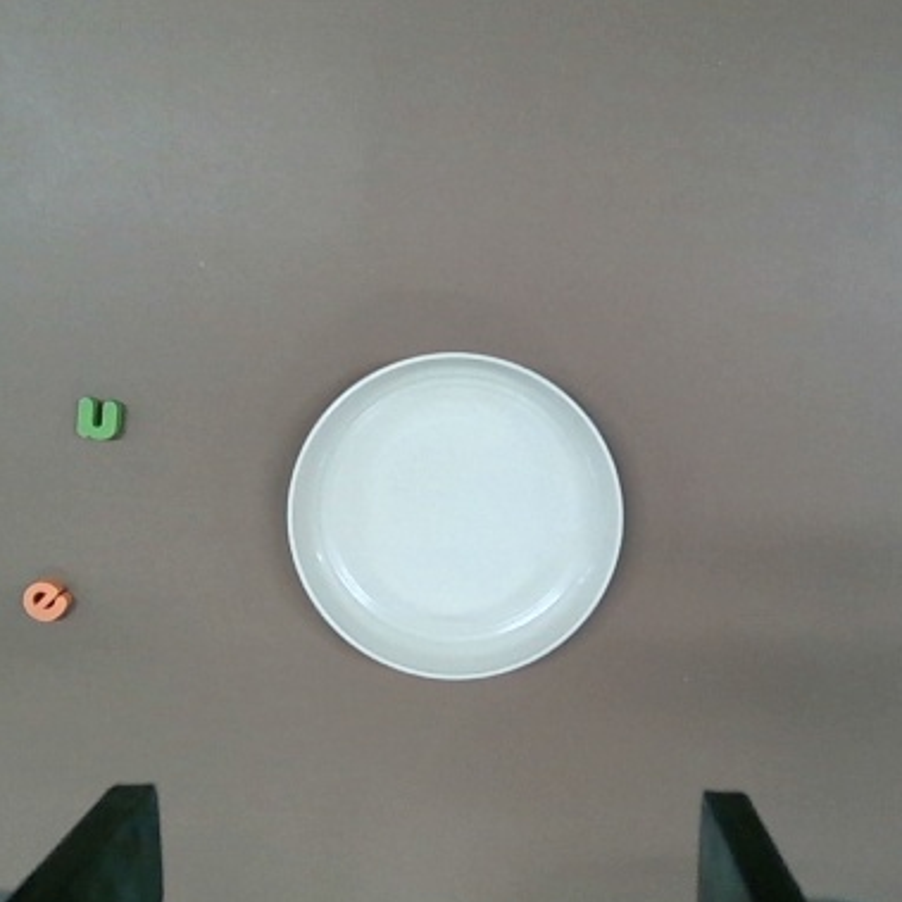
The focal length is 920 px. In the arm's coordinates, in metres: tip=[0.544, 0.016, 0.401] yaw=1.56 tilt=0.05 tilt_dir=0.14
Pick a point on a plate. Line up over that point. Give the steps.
Plate: pixel (453, 503)
Spot straight below the gripper: (469, 469)
Gap right in the image ~ -0.011 m
Gap up in the image ~ -0.021 m
Image right, in the arm's axes = (cos(yaw), sin(yaw)) = (cos(1.56), sin(1.56)) = (0.011, 1.000)
Image up, in the arm's axes = (-sin(yaw), cos(yaw)) = (-1.000, 0.011)
Move = gap right * image right + gap up * image up = -0.011 * (0.011, 1.000) + (-0.021) * (-1.000, 0.011) = (0.021, -0.011) m
Target = tip + move = (0.544, 0.016) + (0.021, -0.011) = (0.565, 0.005) m
Distance to move = sqrt(0.021**2 + (-0.011)**2) = 0.024 m
Lined up before moving (within 0.02 m)? 0.024 >= 0.02, so no
